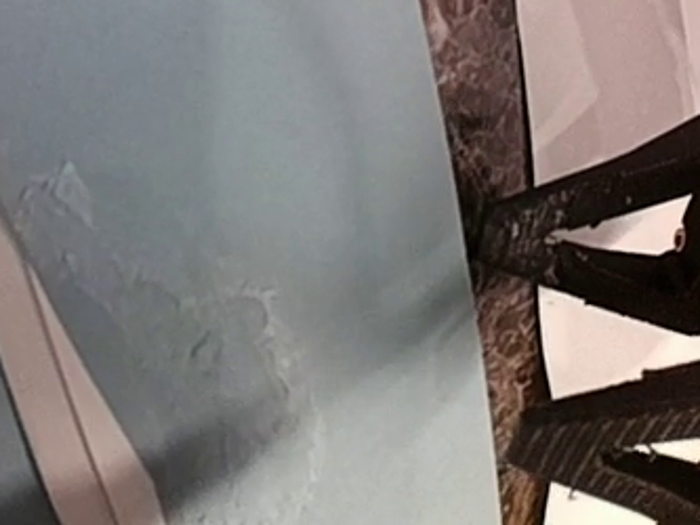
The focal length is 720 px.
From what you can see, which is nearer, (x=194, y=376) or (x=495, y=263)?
(x=194, y=376)

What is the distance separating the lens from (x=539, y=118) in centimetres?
17.1

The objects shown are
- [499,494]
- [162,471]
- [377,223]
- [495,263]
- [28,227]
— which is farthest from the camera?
[499,494]

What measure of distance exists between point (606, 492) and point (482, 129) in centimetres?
8.0

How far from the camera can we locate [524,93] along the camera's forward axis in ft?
0.547

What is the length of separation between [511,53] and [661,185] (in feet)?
0.151

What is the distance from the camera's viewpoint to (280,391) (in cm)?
12.0

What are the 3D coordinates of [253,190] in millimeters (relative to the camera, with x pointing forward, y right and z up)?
(110, -15, 11)

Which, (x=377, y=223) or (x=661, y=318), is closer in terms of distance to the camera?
(x=377, y=223)

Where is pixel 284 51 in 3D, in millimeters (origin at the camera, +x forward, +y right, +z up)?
(111, -10, 33)

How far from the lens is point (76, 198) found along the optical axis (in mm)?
89

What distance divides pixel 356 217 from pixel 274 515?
5.5 cm

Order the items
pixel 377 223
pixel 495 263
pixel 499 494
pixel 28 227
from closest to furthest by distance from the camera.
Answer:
pixel 28 227 → pixel 377 223 → pixel 495 263 → pixel 499 494

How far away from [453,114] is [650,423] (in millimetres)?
74

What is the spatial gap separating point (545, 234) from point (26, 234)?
108 millimetres

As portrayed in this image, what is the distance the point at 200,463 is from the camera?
0.111m

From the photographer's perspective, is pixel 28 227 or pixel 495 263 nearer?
pixel 28 227

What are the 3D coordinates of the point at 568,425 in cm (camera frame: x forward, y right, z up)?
(11.1, 3.5, -2.6)

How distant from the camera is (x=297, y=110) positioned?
11.4 centimetres

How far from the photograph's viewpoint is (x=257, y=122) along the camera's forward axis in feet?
0.357

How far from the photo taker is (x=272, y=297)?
0.116 meters

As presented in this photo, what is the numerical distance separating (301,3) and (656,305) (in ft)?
0.382

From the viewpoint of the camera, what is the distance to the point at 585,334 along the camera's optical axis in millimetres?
204
